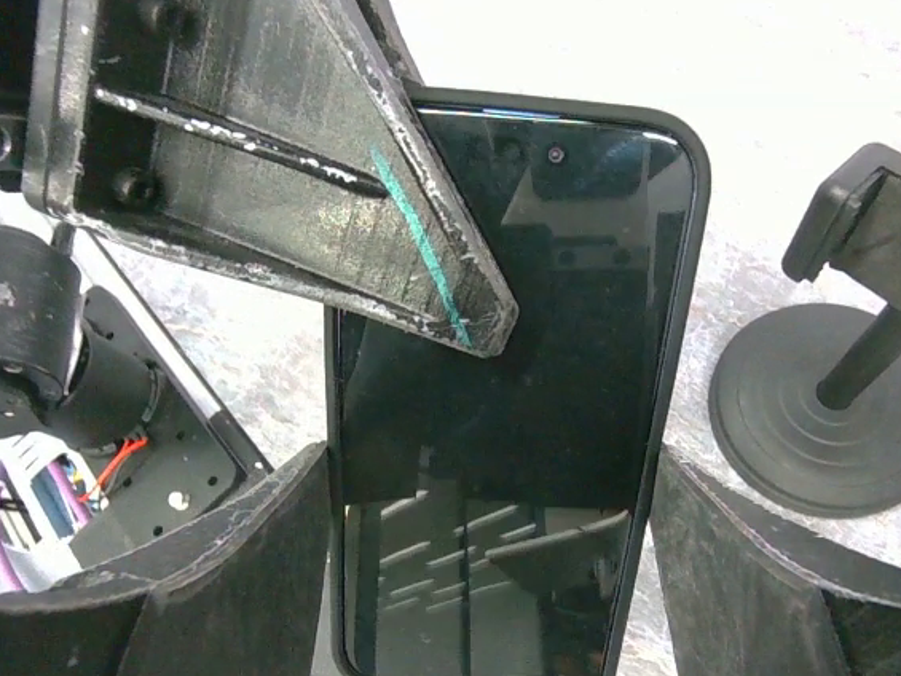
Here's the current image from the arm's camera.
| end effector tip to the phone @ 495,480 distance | 0.8cm. |
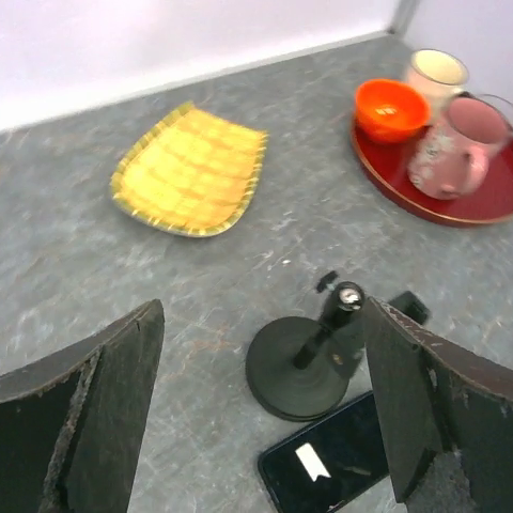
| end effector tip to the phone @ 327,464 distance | 31.2cm. |
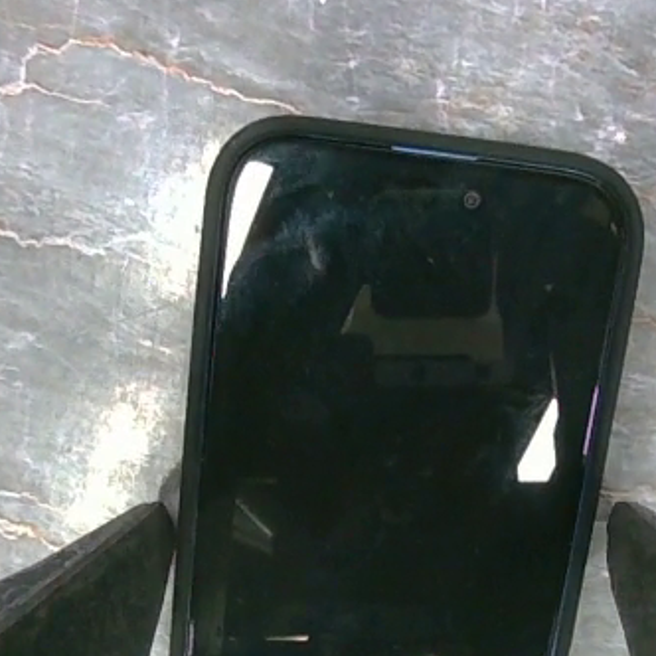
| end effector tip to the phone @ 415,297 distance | 4.4cm. |
